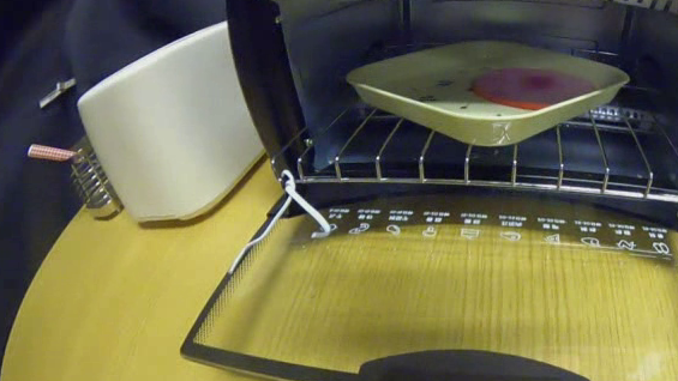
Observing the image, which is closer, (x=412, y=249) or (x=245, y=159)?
(x=412, y=249)

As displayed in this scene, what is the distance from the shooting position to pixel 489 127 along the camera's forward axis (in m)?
0.175

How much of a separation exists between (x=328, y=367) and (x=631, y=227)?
195mm

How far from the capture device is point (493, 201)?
235 millimetres

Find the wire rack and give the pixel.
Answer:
(454, 156)

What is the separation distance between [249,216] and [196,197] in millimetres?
52

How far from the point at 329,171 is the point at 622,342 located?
19.6cm

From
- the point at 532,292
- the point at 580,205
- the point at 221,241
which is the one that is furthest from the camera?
the point at 221,241

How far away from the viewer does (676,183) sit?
16.0 centimetres

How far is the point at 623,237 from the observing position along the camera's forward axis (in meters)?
0.180

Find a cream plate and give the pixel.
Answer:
(490,97)

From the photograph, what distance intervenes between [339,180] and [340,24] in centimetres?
12.4

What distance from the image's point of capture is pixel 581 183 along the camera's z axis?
0.593ft

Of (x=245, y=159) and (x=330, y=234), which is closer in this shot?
(x=330, y=234)

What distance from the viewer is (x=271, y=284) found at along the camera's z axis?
22.7 cm

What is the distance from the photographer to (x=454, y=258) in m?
0.202

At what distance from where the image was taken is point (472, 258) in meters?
0.199

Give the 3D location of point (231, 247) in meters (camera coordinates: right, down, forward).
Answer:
(-0.081, 0.041, 0.280)

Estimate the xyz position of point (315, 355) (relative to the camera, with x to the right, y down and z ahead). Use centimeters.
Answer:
(-1.6, 8.7, 17.5)
